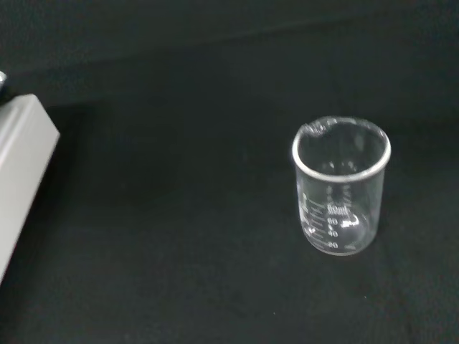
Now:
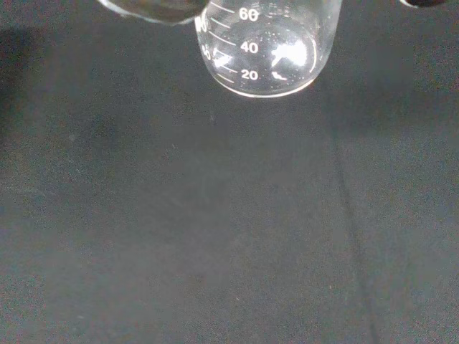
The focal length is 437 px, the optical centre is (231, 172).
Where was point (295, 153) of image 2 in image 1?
hidden
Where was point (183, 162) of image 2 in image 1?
[221, 194]
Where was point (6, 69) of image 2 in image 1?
[67, 131]
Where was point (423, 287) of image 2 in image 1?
out of view
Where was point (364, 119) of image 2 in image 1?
hidden
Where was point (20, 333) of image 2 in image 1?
out of view
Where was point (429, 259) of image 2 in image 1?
out of view
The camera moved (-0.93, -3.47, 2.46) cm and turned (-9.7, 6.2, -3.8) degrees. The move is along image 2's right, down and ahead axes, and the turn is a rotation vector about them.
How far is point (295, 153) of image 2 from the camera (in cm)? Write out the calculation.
In image 1: hidden, so can't triangulate
Depth ≈ 31.1 cm
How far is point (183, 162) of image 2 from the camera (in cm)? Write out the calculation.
In image 1: (221, 194)
Lens distortion: small
Corrected for the turn = (221, 194) rotated by (9.7, -6.2, 3.8) degrees = (174, 117)
Shift in y = 117 - 162 = -45 px
Pixels from centre = 117 - 172 = -55 px
Depth = (focal length × move down - pixels from centre × move ahead) / shift = (437 × (-3.47) - (-55) × 2.46) / (-45) = (-1516.39 - (-135.3)) / (-45) = -1381.09 / (-45) = 30.7 cm
